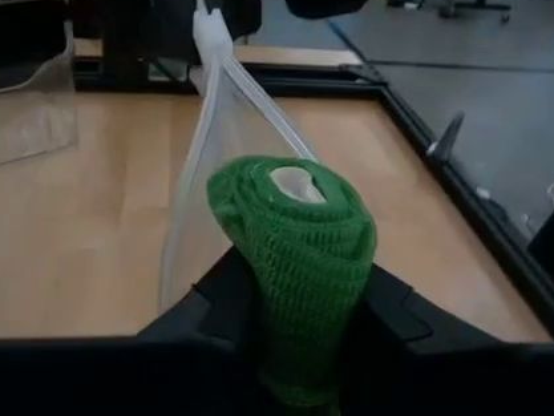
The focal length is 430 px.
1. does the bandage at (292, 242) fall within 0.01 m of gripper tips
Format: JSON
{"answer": false}
